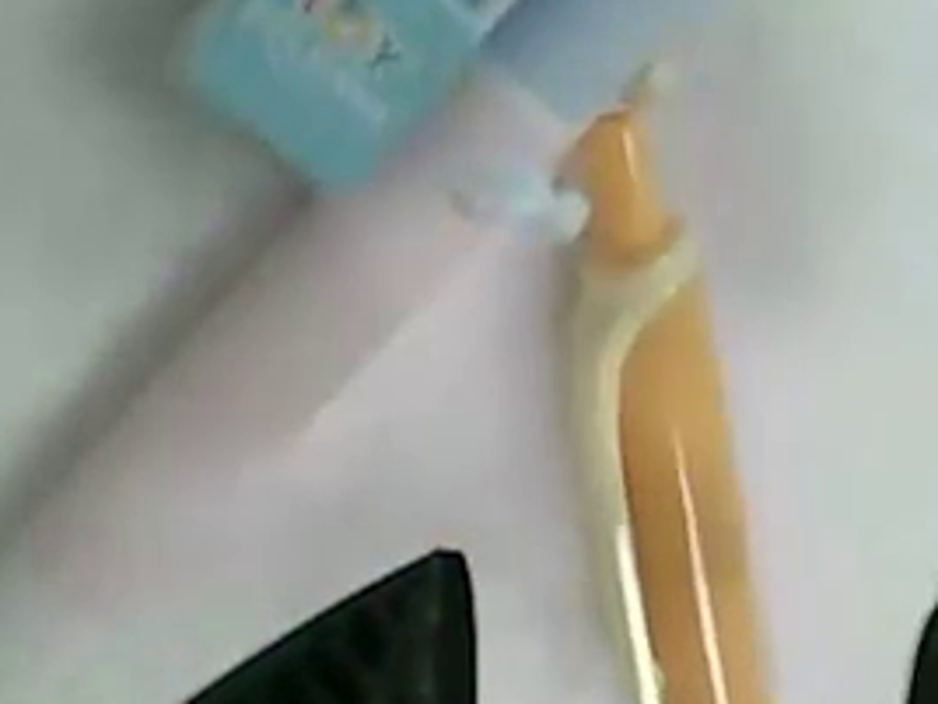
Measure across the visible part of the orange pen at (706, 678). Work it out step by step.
True span ≈ 1.4 cm
Endpoints: (637, 690), (768, 668)
Span in the image = √((768 - 637)² + (690 - 668)²) = 133 px
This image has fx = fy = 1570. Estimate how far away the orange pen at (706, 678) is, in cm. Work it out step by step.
Distance from the camera = focal length × true span / span in the image = 1570 × 1.4 / 133 = 16.5 cm
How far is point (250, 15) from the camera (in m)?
0.114
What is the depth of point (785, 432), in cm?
15.4
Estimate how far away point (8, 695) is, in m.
0.150
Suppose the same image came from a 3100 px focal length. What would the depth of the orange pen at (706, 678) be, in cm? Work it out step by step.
Distance from the camera = focal length × true span / span in the image = 3100 × 1.4 / 133 = 32.6 cm
